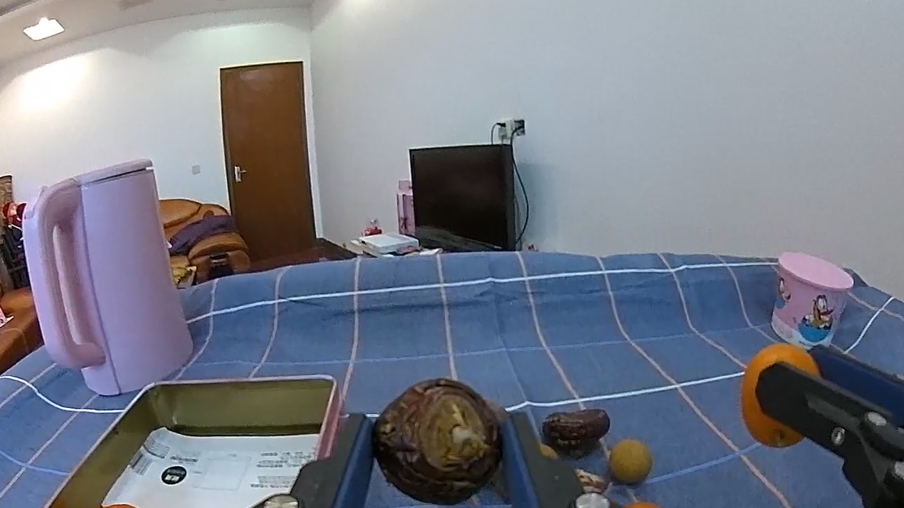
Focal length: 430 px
[request] Looking at the picture, what's the actual width of the brown wrinkled fruit near x=439, y=444? Round it.
[reply] ~4 centimeters
[request] Would you say the brown wrinkled fruit near x=439, y=444 or the lilac kettle near x=108, y=280 is farther from the camera?
[reply] The lilac kettle
[request] How far away from the viewer does the little yellow-green fruit near x=630, y=463 sit? Round it.
[reply] ~21 centimeters
[request] Please compare the open tin near x=198, y=399 and the worktop near x=588, y=315 and say which is nearer to the camera.
[reply] The open tin
[request] Say the depth of the brown oblong fruit near x=574, y=430. Round it.
[reply] ~24 centimeters
